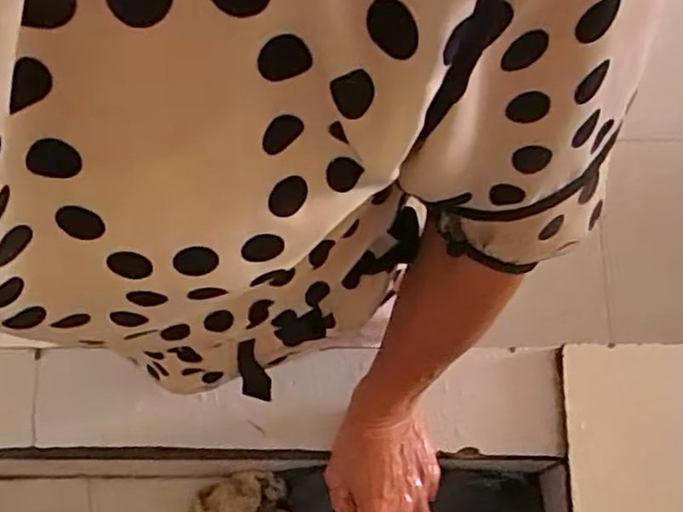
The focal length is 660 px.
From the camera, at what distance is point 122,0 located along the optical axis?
0.168 metres

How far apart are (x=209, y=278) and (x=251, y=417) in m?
0.342

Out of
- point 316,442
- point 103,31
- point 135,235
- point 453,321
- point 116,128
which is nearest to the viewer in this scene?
point 103,31

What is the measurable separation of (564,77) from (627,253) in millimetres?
1321

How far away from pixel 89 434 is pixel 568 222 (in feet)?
1.458

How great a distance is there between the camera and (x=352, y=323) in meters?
0.485

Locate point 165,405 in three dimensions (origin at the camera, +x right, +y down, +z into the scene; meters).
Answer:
(-0.154, 0.132, 0.574)

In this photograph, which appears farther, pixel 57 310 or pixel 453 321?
pixel 453 321

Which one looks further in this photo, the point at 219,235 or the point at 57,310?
the point at 57,310

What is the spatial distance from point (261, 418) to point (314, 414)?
0.046 metres

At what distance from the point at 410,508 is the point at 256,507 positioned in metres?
0.155

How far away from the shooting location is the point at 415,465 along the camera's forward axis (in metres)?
0.524

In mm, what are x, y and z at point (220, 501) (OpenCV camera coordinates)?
(-112, 229, 600)

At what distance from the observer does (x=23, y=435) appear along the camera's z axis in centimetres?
56.8

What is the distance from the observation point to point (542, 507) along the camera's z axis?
23.26 inches

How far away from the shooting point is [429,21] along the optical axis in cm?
17.6

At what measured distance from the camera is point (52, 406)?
580 millimetres

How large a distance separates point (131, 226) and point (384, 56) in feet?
0.337

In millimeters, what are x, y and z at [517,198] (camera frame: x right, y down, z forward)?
(77, -24, 290)

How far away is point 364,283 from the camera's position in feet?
1.506

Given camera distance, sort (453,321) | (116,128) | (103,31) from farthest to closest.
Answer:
(453,321), (116,128), (103,31)

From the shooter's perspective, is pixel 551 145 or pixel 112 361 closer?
pixel 551 145

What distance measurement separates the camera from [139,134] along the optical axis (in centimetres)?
20.0
